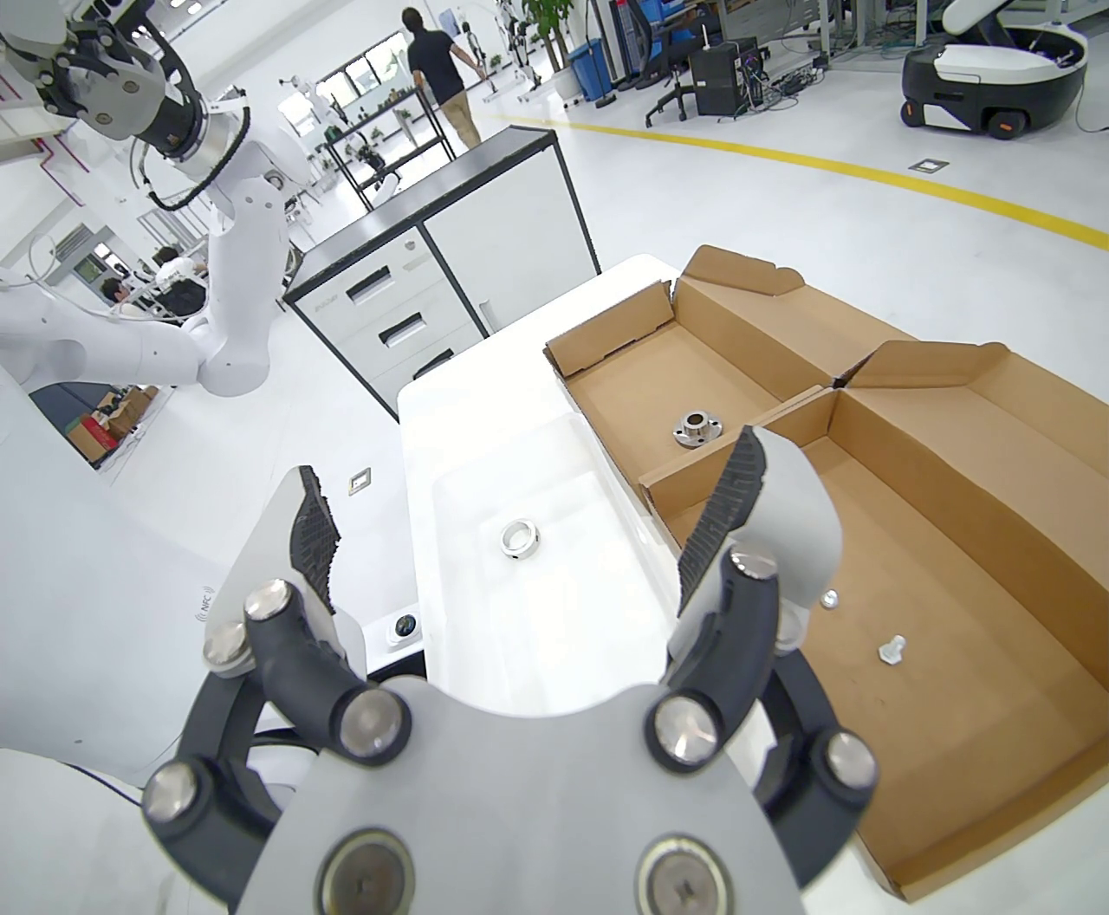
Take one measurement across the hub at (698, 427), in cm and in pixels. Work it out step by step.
True size: about 5.4 cm
Endpoints: (677, 440), (715, 417)
Size in the image = sqrt((715 - 677)^2 + (440 - 417)^2) = 44 px
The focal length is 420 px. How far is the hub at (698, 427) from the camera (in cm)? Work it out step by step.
Depth = focal length * true size / size in the image = 420 * 5.4 / 44 = 51.5 cm
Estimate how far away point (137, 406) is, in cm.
367.6
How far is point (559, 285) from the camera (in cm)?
114.3
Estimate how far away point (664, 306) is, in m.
0.649
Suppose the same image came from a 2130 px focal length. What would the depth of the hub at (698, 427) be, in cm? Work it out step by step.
Depth = focal length * true size / size in the image = 2130 * 5.4 / 44 = 261.4 cm
